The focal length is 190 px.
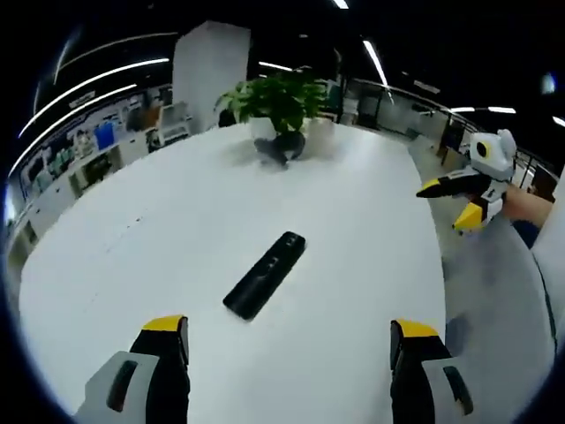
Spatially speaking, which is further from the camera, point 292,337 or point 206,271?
point 206,271

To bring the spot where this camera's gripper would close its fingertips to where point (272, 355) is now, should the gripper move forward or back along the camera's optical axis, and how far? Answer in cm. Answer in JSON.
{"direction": "forward", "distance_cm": 4.3}

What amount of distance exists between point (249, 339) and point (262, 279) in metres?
0.078

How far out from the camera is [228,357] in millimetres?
160

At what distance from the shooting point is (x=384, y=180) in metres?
0.514

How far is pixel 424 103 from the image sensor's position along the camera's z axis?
348.2 centimetres

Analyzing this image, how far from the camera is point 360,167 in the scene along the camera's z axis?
0.576 m

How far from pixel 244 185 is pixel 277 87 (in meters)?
0.327

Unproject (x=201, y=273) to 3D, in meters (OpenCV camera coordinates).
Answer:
(-0.129, 0.068, 0.240)

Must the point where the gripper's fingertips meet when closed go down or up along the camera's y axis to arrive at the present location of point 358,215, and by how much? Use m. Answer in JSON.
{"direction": "up", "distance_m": 0.071}

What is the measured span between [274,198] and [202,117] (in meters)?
2.098

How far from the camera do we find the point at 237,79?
177.9 cm

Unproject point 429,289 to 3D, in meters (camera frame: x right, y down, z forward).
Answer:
(0.223, 0.102, 0.230)

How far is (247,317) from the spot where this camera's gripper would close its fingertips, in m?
0.100

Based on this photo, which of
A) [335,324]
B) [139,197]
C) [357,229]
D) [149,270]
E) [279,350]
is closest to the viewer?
[279,350]

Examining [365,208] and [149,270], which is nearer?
[149,270]

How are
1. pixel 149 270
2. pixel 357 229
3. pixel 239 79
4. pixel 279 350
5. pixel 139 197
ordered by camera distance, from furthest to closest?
1. pixel 239 79
2. pixel 139 197
3. pixel 357 229
4. pixel 149 270
5. pixel 279 350

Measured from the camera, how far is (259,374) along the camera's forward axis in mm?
149

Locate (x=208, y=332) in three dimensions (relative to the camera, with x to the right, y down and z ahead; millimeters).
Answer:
(-98, 125, 178)

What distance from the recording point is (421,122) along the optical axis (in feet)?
12.563

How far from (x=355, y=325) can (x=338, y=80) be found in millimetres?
1905

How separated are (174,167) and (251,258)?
1.598 feet

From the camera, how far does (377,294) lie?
231 millimetres

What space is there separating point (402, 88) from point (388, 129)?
1440mm

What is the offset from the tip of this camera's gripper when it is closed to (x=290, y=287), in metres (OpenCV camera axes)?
(0.001, 0.030, 0.113)

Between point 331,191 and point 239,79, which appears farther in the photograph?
point 239,79

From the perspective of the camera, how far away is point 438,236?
337mm
